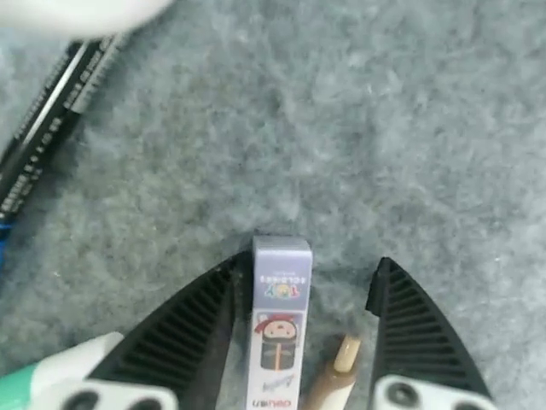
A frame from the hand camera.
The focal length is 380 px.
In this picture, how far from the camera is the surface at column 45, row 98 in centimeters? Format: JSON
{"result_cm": 9.7}
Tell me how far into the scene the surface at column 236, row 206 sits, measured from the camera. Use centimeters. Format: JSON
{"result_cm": 11.5}
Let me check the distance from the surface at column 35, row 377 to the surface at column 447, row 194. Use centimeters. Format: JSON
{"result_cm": 13.2}
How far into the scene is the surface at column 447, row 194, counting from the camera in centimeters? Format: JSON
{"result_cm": 12.1}
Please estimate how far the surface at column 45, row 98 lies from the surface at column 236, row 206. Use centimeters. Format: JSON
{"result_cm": 5.6}
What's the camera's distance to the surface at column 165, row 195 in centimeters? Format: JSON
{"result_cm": 11.2}
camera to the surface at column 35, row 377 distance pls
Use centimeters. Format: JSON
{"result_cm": 10.6}
